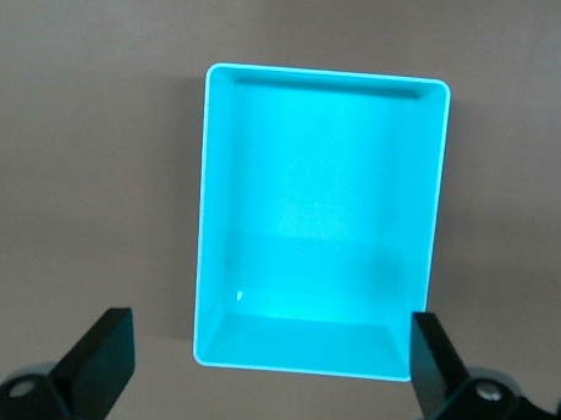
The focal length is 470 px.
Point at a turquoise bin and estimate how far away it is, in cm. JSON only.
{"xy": [322, 160], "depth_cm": 57.8}
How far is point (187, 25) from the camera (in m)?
0.564
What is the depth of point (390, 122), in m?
0.572
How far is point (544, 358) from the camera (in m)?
0.601
